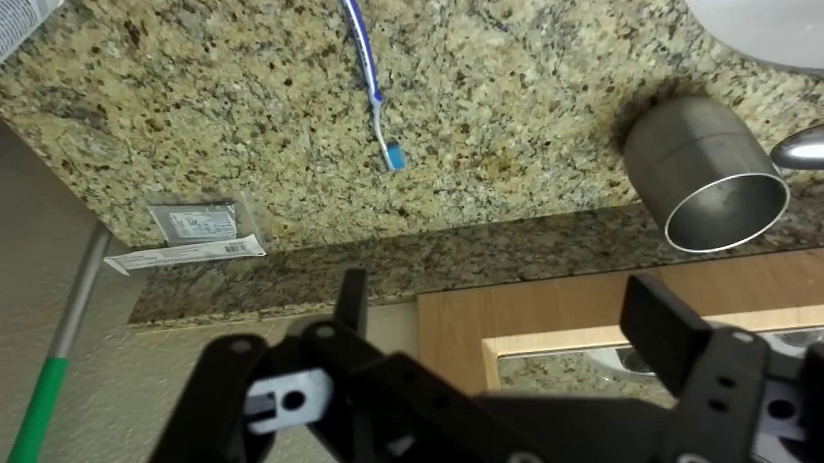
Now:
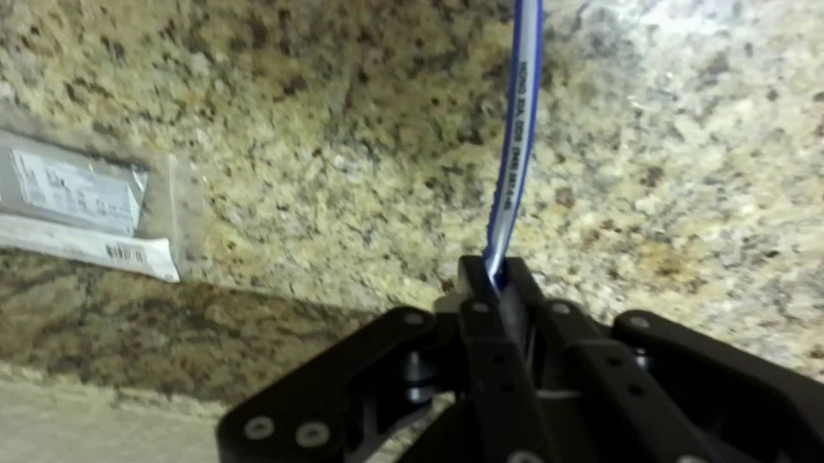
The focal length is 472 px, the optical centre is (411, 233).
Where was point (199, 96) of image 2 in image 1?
[245, 161]
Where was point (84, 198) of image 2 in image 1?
[208, 226]
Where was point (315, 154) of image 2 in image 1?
[307, 169]
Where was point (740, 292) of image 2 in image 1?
[547, 166]
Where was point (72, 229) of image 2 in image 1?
[206, 244]
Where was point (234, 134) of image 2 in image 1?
[266, 172]
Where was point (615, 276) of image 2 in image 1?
[481, 179]
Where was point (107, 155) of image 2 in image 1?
[212, 201]
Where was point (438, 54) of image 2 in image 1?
[340, 111]
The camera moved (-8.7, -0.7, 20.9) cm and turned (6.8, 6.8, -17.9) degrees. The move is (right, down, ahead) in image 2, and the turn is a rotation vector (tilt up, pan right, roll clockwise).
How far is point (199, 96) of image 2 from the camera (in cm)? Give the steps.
In image 1: (245, 161)
Lens distortion: small
With the camera's turn undone = (245, 161) rotated by (-6.8, -6.8, 17.9) degrees = (206, 157)
Shift in y = 157 - 96 = 61 px
Pixels from centre = 157 - 233 = -76 px
Depth = (focal length × move down - pixels from centre × move ahead) / shift = (472 × (-0.7) - (-76) × 20.9) / 61 = (-330.4 - (-1588.4)) / 61 = 1258 / 61 = 20.6 cm
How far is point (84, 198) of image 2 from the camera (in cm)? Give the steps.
In image 1: (208, 226)
Lens distortion: small
With the camera's turn undone = (208, 226) rotated by (-6.8, -6.8, 17.9) degrees = (143, 208)
Shift in x = 143 - 84 = 59 px
Pixels from centre = 143 - 411 = -268 px
Depth = (focal length × move right - pixels from centre × move ahead) / shift = (472 × (-8.7) - (-268) × 20.9) / 59 = (-4106.4 - (-5601.2)) / 59 = 1494.8 / 59 = 25.3 cm
